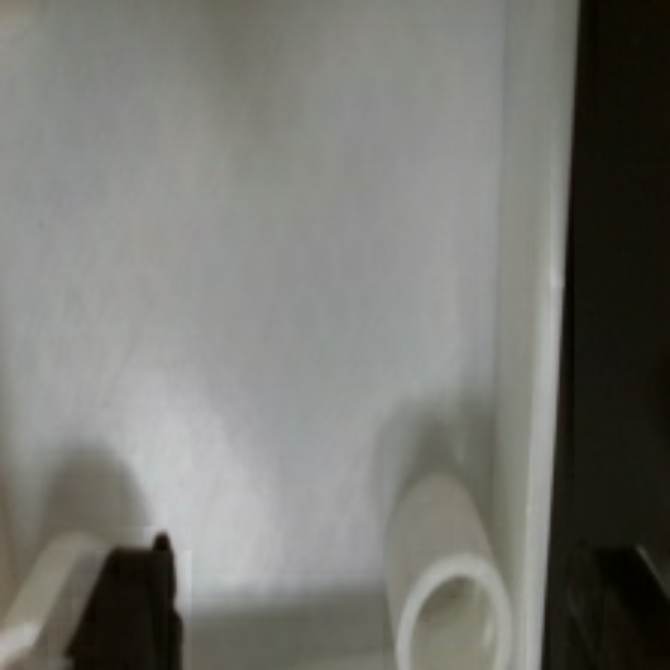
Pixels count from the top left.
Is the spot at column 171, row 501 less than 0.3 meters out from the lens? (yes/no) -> yes
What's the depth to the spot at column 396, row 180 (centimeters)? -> ~13.6 centimeters
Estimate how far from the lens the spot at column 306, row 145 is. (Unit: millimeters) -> ~132 millimeters
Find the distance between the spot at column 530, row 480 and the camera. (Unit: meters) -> ~0.129 meters
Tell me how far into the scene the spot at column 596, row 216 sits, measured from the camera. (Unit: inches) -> ~5.7 inches
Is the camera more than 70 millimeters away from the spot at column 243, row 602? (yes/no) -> yes
